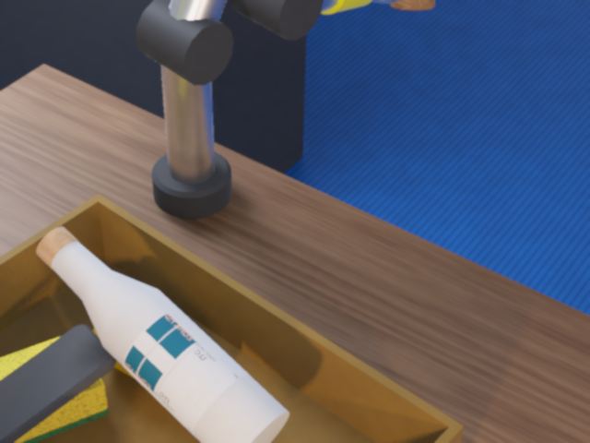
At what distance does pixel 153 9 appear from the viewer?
1016 millimetres

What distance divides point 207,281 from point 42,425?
0.18m

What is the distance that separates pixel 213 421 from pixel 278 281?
267 millimetres

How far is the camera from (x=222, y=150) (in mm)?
1206

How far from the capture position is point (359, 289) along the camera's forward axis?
1055 millimetres

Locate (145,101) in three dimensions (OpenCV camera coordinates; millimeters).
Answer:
(-288, -231, 2186)

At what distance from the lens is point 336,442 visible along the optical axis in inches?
36.22

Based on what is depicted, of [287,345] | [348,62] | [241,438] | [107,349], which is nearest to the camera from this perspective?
[241,438]

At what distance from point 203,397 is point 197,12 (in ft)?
1.18

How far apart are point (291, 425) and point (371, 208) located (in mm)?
1537

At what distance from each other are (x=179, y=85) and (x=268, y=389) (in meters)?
0.29

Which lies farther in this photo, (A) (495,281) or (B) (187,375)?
(A) (495,281)

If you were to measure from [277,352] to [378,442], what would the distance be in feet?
0.37

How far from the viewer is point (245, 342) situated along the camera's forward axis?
97.9 centimetres

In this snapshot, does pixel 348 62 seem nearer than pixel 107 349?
No

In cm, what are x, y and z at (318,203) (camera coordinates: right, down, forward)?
(2.4, -1.8, 114.5)

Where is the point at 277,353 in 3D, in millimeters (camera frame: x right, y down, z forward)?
(-15, 110, 953)

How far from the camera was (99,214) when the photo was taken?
3.401 feet

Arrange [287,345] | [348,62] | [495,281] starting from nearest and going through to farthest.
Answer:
1. [287,345]
2. [495,281]
3. [348,62]

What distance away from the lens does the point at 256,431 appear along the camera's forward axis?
2.641 feet

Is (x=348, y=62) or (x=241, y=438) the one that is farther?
(x=348, y=62)

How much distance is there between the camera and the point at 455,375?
980 mm

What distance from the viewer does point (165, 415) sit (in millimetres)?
937
